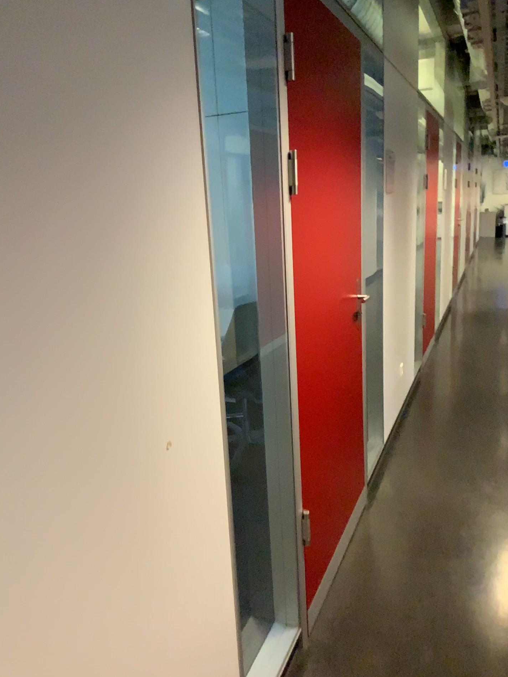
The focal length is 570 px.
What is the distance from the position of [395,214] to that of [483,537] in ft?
5.98

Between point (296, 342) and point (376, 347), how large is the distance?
4.93 ft

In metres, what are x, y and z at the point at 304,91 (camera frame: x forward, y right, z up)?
(1.74, 0.16, 0.76)

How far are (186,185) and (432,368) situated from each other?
4.11m

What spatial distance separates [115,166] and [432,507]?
2.38 metres

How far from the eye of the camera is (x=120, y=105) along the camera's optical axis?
89cm

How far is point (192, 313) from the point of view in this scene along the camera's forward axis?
3.74 feet

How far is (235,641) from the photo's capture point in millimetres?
1482

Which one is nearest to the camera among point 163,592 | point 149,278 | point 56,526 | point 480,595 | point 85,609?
point 56,526

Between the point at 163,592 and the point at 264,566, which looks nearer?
the point at 163,592

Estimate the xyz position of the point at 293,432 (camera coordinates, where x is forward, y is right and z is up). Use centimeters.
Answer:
(182, 13, -30)

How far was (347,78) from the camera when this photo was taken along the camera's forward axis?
221 centimetres

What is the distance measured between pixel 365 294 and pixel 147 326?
2230 millimetres

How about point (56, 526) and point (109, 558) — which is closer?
point (56, 526)

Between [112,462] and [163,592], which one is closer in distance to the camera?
[112,462]

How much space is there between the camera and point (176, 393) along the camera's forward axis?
1101 mm

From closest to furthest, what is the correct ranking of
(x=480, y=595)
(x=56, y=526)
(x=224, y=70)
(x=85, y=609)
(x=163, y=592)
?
(x=56, y=526) → (x=85, y=609) → (x=163, y=592) → (x=224, y=70) → (x=480, y=595)

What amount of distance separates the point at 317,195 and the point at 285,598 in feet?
4.53

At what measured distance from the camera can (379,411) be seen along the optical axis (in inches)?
129

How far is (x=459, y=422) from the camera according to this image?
145 inches

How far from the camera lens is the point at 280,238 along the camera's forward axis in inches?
64.9

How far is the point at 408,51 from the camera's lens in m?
3.61

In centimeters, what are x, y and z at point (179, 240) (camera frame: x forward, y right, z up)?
(108, -14, 19)
